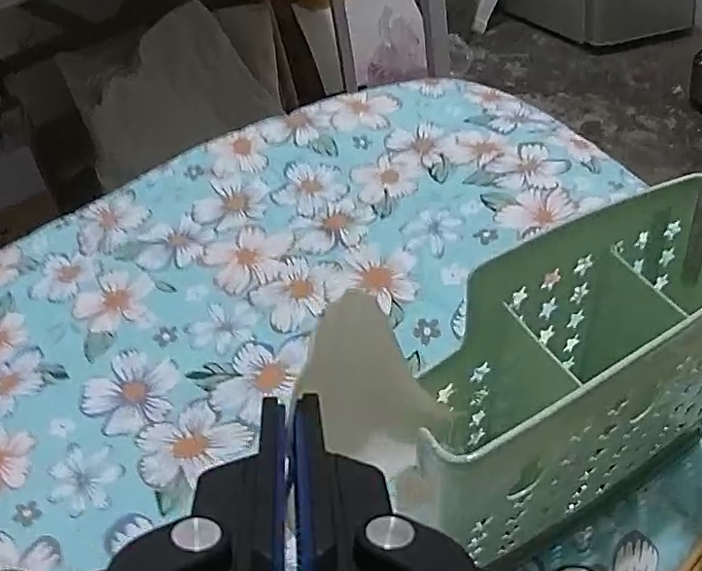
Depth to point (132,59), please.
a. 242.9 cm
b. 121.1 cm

b.

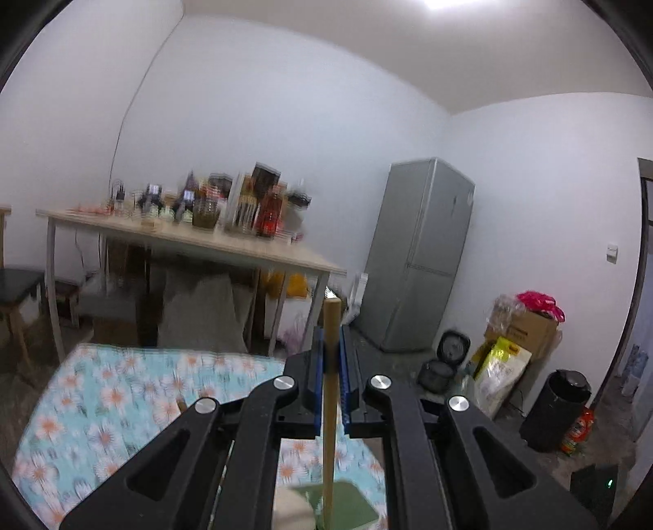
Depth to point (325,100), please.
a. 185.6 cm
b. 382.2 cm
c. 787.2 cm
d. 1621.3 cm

a.

